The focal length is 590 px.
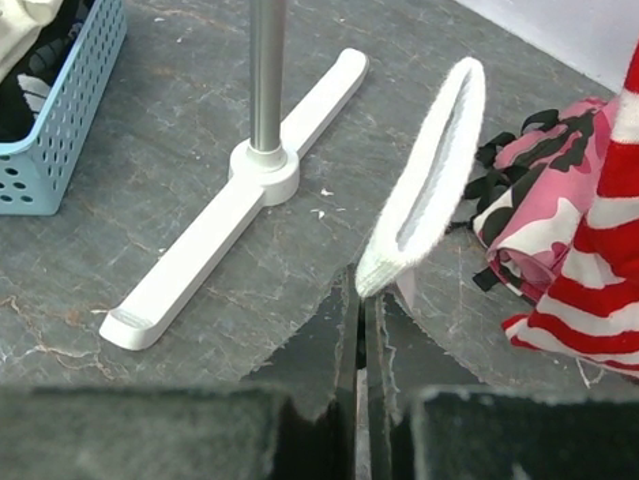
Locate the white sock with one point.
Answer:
(429, 169)

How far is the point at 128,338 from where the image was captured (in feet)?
1.277

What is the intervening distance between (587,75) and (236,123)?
39.9cm

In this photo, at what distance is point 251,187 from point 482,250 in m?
0.194

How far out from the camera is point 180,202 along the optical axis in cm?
49.2

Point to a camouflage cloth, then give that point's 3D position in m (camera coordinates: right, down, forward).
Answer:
(551,197), at (0.180, -0.033, 0.441)

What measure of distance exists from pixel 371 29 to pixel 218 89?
203mm

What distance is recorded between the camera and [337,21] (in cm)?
67.6

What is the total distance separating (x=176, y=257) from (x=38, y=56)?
199mm

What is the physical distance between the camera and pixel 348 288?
12.5 cm

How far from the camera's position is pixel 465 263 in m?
0.464

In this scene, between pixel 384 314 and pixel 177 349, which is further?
pixel 177 349

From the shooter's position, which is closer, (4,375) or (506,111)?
(4,375)

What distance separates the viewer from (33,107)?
1.506ft

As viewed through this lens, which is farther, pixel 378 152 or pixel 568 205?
pixel 378 152

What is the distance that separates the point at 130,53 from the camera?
2.024 feet

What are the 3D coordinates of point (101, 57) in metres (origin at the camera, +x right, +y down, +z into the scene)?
(-0.199, -0.168, 0.553)

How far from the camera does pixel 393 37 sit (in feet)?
2.167

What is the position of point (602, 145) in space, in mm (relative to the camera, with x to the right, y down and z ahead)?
(243, -81, 482)
